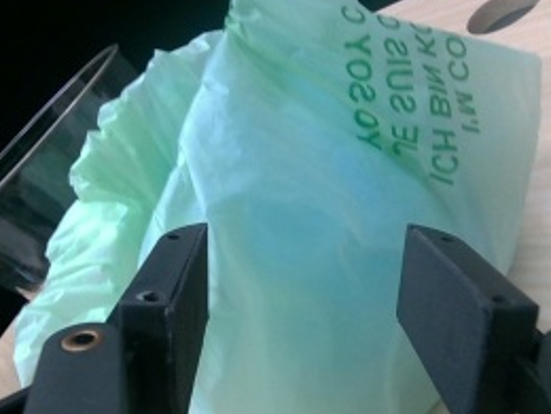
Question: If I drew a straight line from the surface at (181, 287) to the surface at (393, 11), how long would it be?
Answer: 18 in

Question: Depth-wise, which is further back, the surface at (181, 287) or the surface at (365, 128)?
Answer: the surface at (365, 128)

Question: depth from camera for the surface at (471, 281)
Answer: 3 in

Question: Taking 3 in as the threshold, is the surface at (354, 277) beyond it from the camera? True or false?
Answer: true

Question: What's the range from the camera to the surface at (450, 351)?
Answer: 3 in

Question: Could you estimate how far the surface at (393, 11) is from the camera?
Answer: 18 in

